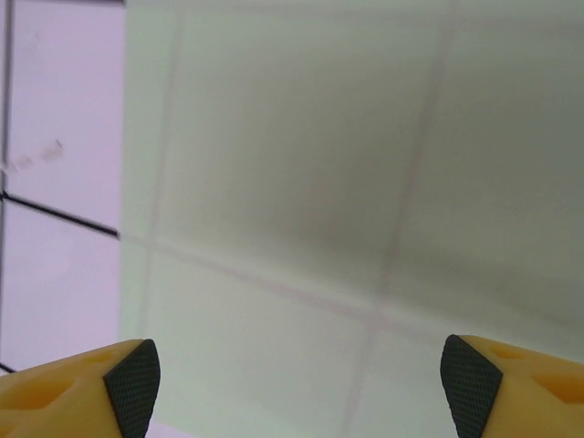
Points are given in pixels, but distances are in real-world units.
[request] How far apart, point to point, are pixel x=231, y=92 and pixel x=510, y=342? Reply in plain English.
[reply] The 3D distance between pixel x=231, y=92 and pixel x=510, y=342 comes to 130 mm.
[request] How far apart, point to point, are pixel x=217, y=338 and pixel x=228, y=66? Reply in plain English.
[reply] The 3D distance between pixel x=217, y=338 and pixel x=228, y=66 comes to 110 mm.
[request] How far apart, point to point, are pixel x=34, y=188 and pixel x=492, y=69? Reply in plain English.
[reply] The 3D distance between pixel x=34, y=188 and pixel x=492, y=69 comes to 206 mm.
